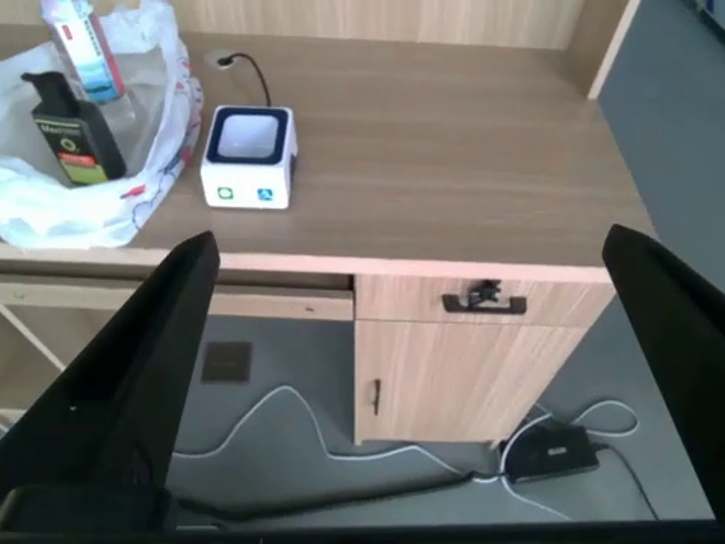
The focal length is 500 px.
**Question:** Which object, the point at x=683, y=123 or the point at x=570, y=274, has more distance to the camera?
**Answer:** Of the point at x=683, y=123 and the point at x=570, y=274, the one farther from the camera is the point at x=683, y=123.

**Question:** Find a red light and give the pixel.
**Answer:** I'd need a view that shows the red light, and this one doesn't.

**Question:** How far is the point at x=397, y=163 to the point at x=562, y=92?
**Answer:** The segment joining the point at x=397, y=163 and the point at x=562, y=92 has a length of 315mm.

**Question:** What's the straight distance from the bag near x=23, y=182 over to the point at x=402, y=213?
**Answer:** The actual distance between the bag near x=23, y=182 and the point at x=402, y=213 is close to 400mm.

